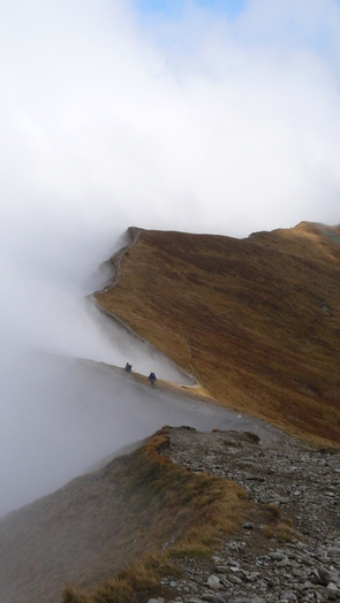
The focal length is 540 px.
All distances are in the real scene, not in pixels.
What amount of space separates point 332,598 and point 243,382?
49.7m

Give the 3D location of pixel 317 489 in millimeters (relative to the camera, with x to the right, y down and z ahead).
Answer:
(4961, 6366, 18062)

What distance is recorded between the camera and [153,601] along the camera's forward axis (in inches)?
361

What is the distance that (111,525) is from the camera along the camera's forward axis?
19.7 m

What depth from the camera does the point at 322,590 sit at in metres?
9.86

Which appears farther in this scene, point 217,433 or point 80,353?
point 80,353

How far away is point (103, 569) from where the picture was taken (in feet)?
51.4

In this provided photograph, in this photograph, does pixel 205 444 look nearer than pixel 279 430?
Yes

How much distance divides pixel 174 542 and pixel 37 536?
11902mm

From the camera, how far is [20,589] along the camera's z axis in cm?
1920

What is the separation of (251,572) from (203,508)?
5.14 meters

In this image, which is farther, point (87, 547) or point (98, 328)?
point (98, 328)

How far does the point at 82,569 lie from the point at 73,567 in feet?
3.60

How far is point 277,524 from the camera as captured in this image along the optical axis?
543 inches

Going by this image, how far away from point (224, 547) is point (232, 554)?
343 millimetres

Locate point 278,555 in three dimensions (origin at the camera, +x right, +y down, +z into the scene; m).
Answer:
(2.33, 5.49, 11.51)

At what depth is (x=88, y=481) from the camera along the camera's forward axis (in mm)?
25399

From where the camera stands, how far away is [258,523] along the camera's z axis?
13.9m

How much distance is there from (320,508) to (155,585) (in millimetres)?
7916

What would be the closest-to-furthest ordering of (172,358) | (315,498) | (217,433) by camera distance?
(315,498)
(217,433)
(172,358)

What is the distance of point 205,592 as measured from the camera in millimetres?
9684

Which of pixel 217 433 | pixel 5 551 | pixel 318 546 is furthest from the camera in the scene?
pixel 217 433

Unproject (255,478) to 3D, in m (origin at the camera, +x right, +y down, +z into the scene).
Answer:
(3.08, 6.42, 19.40)
